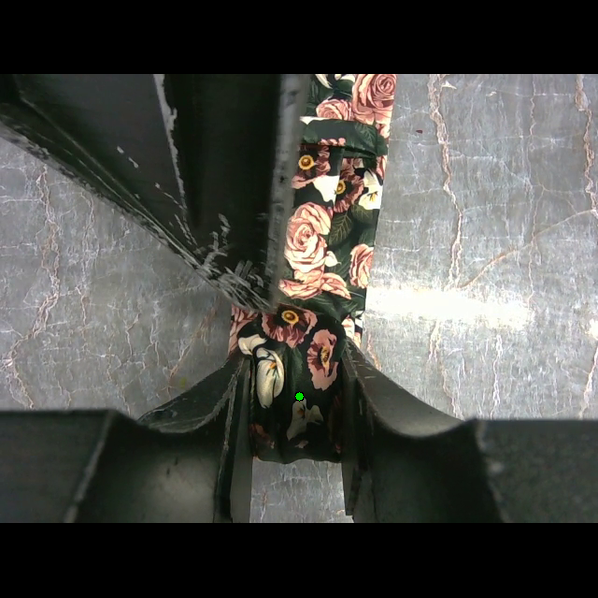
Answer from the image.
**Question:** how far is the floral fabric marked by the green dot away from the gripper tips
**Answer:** 30 mm

